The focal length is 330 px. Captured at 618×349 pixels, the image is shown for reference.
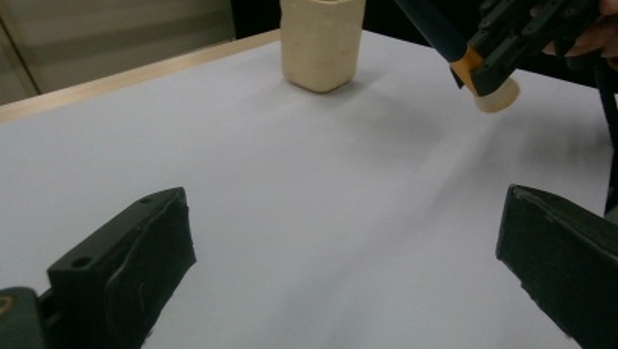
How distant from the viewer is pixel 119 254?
0.064 meters

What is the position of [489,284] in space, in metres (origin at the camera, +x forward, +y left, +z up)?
(0.216, -0.120, -0.073)

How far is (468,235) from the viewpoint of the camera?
0.815 ft

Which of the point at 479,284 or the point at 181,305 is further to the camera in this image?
the point at 479,284

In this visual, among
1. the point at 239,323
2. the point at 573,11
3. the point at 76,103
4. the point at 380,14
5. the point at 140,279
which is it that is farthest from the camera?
the point at 380,14

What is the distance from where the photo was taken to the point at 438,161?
0.322 meters

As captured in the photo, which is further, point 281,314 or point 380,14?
point 380,14

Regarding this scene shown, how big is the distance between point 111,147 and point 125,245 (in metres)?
0.294

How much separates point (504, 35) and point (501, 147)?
13.0 cm

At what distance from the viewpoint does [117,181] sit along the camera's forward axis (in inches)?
10.96

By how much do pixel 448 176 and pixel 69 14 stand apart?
1493mm

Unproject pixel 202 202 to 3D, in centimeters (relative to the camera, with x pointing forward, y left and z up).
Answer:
(26.3, 8.5, -2.2)

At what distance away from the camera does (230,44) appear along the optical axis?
0.606 meters

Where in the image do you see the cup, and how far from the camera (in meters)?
[322,37], 0.374 meters

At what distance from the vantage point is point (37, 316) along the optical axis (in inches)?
2.04

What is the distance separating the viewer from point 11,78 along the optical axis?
116.3 centimetres

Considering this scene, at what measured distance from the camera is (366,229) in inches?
9.80

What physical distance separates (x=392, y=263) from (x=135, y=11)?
1.593 metres
